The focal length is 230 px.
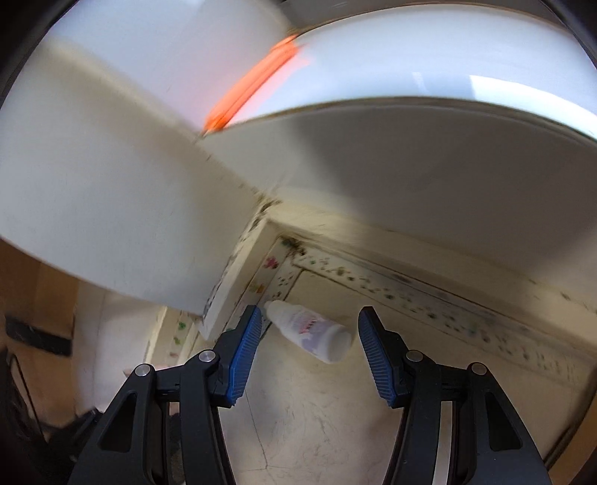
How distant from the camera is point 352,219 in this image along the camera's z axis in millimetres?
138

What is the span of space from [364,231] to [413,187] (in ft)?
0.180

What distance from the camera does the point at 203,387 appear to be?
0.215 feet

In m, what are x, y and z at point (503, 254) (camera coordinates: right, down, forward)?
(0.090, -0.001, 0.076)

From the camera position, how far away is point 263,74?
103 mm

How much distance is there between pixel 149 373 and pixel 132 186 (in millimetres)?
105

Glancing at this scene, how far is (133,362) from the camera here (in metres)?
0.219

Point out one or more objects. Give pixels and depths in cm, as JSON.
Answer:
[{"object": "small white bottle", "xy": [311, 331], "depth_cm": 12.3}, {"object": "floor", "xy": [335, 421], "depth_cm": 12.3}]

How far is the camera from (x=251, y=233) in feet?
0.583

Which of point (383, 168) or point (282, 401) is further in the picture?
point (282, 401)

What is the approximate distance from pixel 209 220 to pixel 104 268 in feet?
0.271

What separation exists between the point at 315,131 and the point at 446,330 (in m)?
0.122

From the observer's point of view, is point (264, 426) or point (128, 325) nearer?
point (264, 426)

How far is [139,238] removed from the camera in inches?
4.83

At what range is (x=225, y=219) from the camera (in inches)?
6.40

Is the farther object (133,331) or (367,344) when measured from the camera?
(133,331)

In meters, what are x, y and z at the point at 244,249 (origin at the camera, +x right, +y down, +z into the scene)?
(-0.044, -0.005, 0.176)

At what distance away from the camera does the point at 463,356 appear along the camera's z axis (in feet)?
0.324
